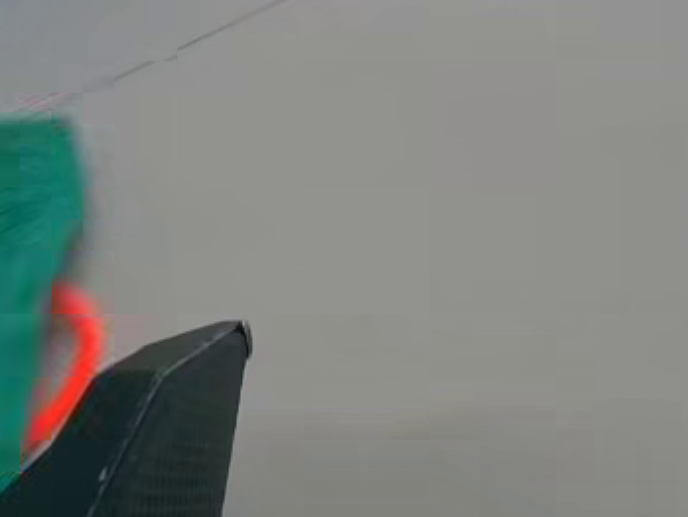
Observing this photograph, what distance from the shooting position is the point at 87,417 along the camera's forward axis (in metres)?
0.071

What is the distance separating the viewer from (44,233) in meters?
0.243

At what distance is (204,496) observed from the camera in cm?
8.3

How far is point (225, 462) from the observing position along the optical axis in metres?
0.092

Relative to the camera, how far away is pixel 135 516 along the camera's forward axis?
0.215ft

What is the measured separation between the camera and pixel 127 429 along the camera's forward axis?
0.068 metres

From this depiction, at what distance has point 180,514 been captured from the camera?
75 mm

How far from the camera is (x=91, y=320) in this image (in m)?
0.229

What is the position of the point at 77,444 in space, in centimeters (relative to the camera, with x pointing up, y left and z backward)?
(-1.6, 2.2, -6.8)

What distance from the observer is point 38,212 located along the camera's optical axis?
0.251 metres
